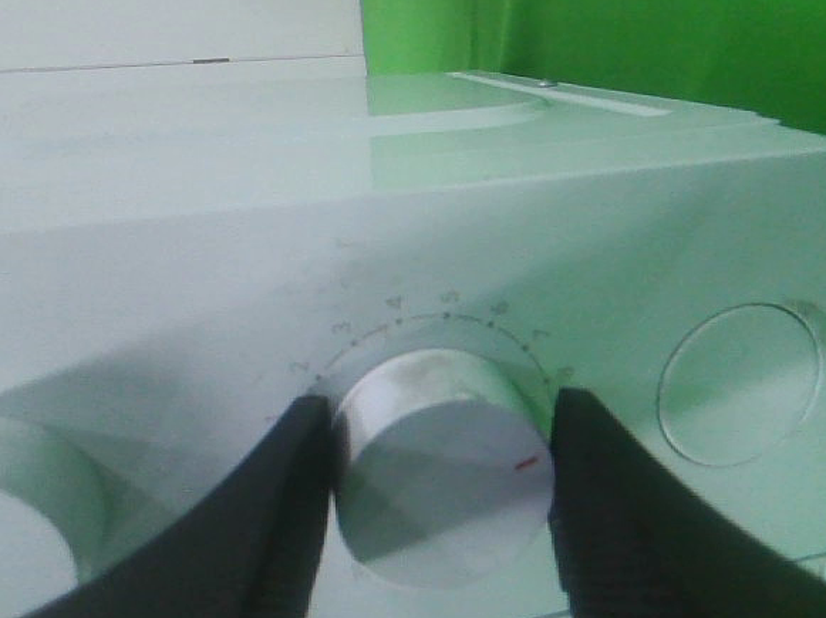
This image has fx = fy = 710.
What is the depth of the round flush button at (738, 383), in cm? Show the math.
True size ≈ 3.4 cm
Opposite edges: (667, 440), (810, 328)
Size in the image = √((810 - 667)² + (440 - 328)²) = 182 px
Depth = focal length · true size / size in the image = 710 · 3.4 / 182 = 13.3 cm
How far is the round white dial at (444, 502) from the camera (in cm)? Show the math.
True size ≈ 3.8 cm
Opposite edges: (444, 350), (444, 587)
Size in the image = 587 - 350 = 237 px
Depth = focal length · true size / size in the image = 710 · 3.8 / 237 = 11.4 cm
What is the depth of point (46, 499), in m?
0.106
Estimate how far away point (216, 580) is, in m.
0.067
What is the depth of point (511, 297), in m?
0.120
